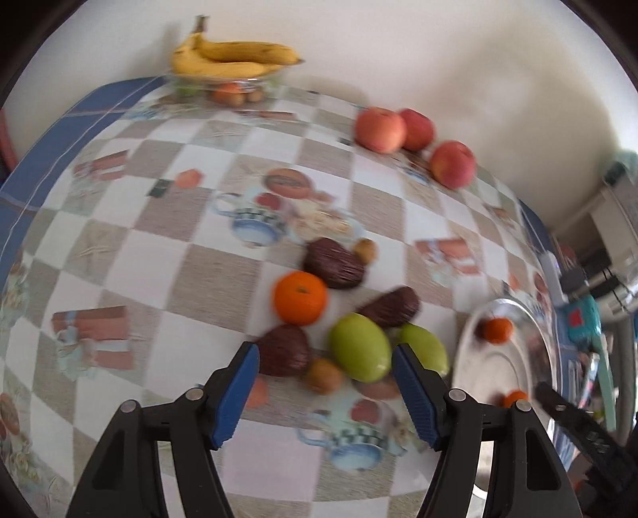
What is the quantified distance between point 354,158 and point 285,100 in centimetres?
18.4

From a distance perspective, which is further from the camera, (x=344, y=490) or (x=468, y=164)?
(x=468, y=164)

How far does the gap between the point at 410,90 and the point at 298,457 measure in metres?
0.54

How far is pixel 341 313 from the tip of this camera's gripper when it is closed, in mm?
68

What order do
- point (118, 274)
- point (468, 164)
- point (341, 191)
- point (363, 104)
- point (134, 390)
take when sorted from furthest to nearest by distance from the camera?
point (363, 104) → point (468, 164) → point (341, 191) → point (118, 274) → point (134, 390)

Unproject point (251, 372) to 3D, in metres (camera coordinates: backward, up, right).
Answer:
(-0.099, -0.040, -0.031)

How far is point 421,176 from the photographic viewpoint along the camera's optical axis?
1.042 feet

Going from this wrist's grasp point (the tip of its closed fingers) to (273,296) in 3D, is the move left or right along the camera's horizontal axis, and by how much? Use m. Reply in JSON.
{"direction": "left", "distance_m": 0.033}

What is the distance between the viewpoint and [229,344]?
0.16m

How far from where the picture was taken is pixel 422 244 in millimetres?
252

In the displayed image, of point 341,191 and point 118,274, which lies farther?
point 341,191

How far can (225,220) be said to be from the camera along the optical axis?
19.9 centimetres

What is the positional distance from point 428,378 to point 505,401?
23.6 centimetres

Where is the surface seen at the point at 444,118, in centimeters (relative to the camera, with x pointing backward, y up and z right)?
(-36.0, 32.0, 23.9)

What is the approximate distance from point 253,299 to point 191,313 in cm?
5.0

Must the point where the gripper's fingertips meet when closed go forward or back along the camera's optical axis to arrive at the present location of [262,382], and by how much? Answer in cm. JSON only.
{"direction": "forward", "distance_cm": 2.5}

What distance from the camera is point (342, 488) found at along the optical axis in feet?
0.44

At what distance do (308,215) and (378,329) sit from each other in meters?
0.12

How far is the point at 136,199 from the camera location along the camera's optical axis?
0.18 meters

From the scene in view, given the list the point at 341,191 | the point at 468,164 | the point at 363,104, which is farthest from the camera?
the point at 363,104

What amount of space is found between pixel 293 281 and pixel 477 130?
1.642ft

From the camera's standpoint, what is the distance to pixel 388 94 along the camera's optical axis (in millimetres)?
346

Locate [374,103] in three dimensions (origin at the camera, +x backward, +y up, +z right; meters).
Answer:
(-0.368, 0.338, 0.098)

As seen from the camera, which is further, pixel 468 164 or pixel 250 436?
pixel 468 164

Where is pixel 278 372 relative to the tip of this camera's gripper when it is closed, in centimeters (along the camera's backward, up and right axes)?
(-1.5, -2.3, -2.8)

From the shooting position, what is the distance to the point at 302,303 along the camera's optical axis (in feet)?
0.52

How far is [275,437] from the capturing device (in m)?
0.14
